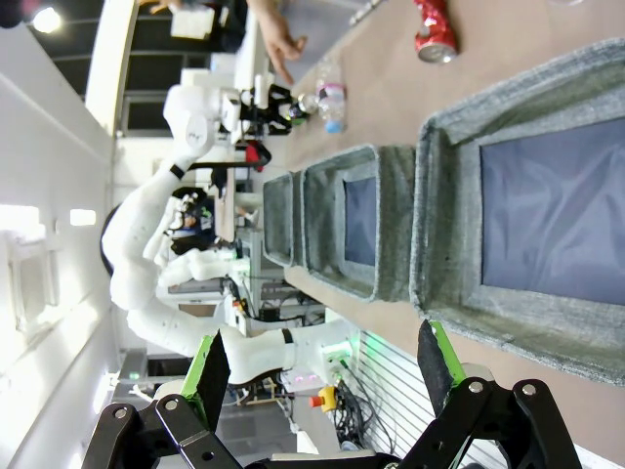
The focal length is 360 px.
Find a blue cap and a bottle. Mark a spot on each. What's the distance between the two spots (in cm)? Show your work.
Blue cap: at (333, 126), depth ≈ 69.2 cm
Bottle: at (330, 88), depth ≈ 68.0 cm
Difference across the image ≈ 8.0 cm
Depth difference = 69.2 - 68.0 = 1.2 cm
Straight-line distance = sqrt(difference across the image^2 + depth difference^2) = sqrt(8.0^2 + 1.2^2) = 8.1 cm
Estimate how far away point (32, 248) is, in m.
2.32
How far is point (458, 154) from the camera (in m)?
0.39
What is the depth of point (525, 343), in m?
0.24
